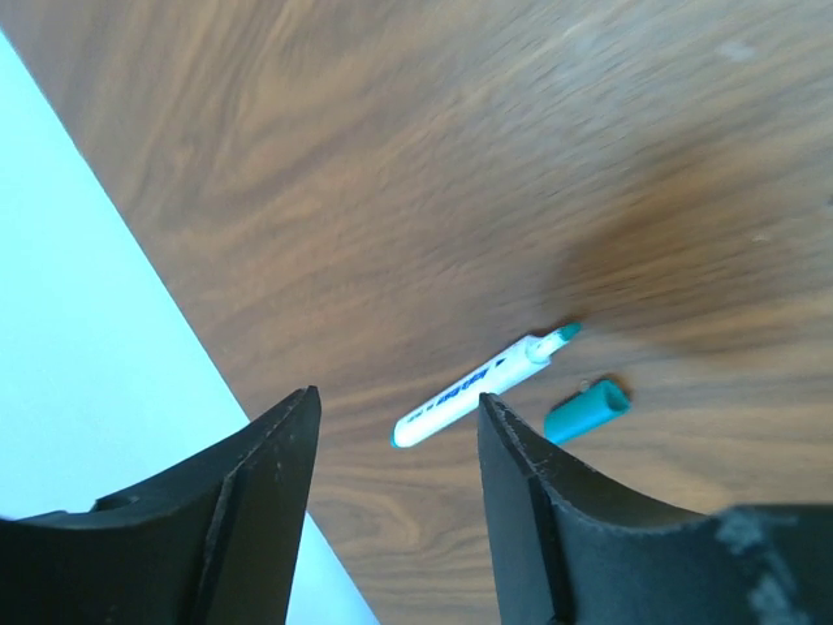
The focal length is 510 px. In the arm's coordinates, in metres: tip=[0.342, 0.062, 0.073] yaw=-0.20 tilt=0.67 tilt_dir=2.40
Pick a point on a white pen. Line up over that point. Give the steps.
White pen: pixel (525, 358)
Spot straight below the gripper: (485, 321)
Error right in the picture ~ 0.019 m
Error up in the picture ~ -0.005 m
Picture right, in the arm's axes = (cos(yaw), sin(yaw)) = (cos(-0.20), sin(-0.20)) = (0.980, -0.199)
Picture up, in the arm's axes = (-sin(yaw), cos(yaw)) = (0.199, 0.980)
Move = error right * picture right + error up * picture up = 0.019 * (0.980, -0.199) + (-0.005) * (0.199, 0.980) = (0.018, -0.009) m
Goal = tip + move = (0.342, 0.062) + (0.018, -0.009) = (0.360, 0.053) m
Distance to move = sqrt(0.018**2 + (-0.009)**2) = 0.02012 m
Lined up to begin with (within 0.02 m)? 0.02012 >= 0.02, so no
